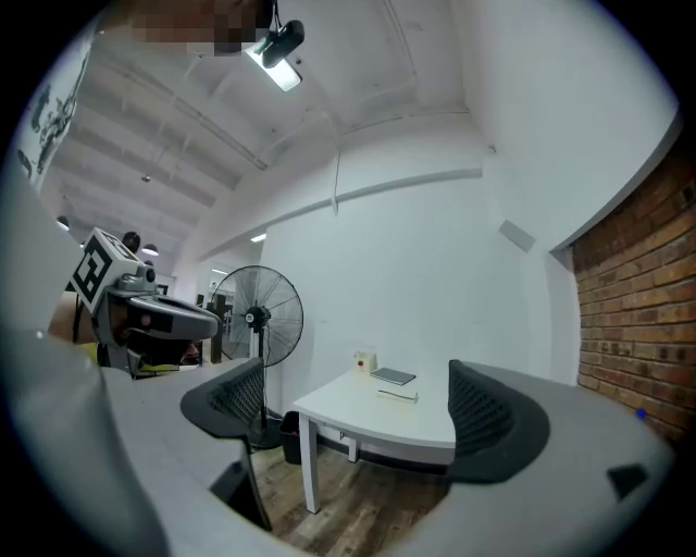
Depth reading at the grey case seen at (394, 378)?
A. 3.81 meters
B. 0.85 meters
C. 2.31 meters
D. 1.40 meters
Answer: B
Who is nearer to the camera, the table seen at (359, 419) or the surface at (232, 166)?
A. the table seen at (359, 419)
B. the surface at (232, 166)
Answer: A
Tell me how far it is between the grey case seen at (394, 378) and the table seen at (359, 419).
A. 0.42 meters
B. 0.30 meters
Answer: A
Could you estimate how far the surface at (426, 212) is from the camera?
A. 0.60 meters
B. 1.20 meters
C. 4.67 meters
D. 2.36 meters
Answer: B
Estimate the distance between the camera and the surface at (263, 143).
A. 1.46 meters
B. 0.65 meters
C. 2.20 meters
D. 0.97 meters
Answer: C
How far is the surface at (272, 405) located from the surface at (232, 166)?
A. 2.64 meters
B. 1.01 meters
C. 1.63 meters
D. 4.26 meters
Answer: D
